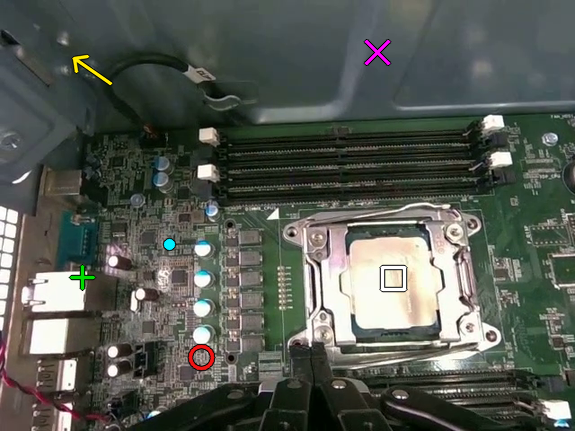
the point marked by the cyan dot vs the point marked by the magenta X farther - The point marked by the cyan dot
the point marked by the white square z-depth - 17.1 cm
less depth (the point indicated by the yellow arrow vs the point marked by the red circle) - The point indicated by the yellow arrow
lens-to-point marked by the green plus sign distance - 15.2 cm
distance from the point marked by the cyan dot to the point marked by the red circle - 5.9 cm
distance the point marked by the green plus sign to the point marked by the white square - 14.1 cm
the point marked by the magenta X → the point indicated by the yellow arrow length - 12.5 cm
